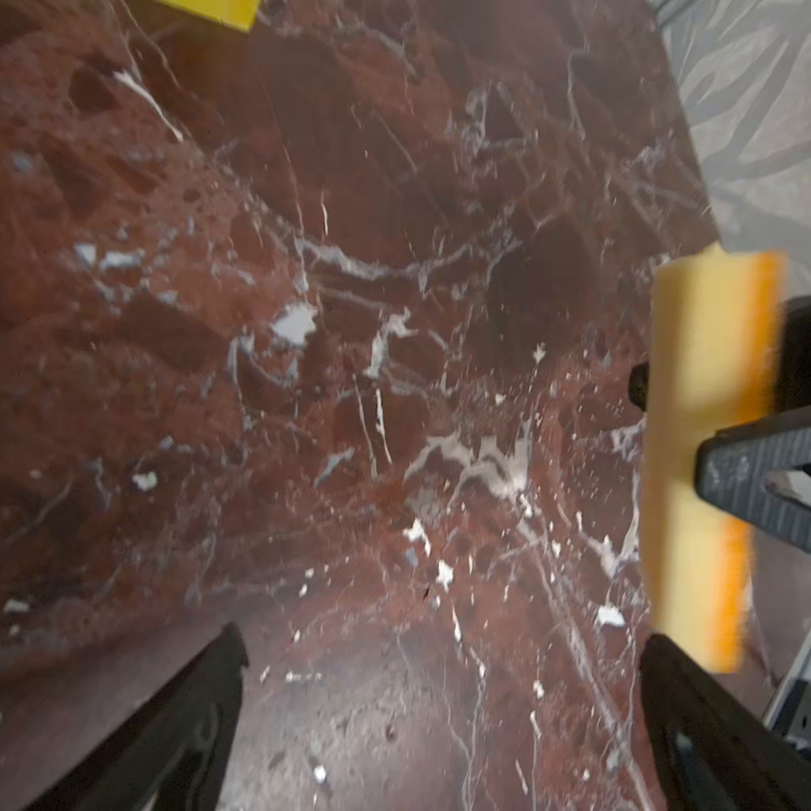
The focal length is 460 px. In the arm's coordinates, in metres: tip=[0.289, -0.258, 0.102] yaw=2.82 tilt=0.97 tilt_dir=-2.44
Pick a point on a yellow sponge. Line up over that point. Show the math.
Yellow sponge: pixel (716, 291)
Going straight down, the gripper lands at: (280, 624)
Error right in the picture ≈ 0.057 m
Error up in the picture ≈ 0.081 m
Picture right, in the arm's axes = (cos(yaw), sin(yaw)) = (cos(2.82), sin(2.82)) = (-0.949, 0.316)
Picture up, in the arm's axes = (-sin(yaw), cos(yaw)) = (-0.316, -0.949)
Move = error right × picture right + error up × picture up = 0.057 × (-0.949, 0.316) + 0.081 × (-0.316, -0.949) = (-0.080, -0.059) m
New position = tip + move = (0.289, -0.258) + (-0.080, -0.059) = (0.209, -0.317) m
Distance to move = √((-0.080)² + (-0.059)²) = 0.099 m
Lined up before moving (within 0.02 m)? 0.099 ≥ 0.02, so no
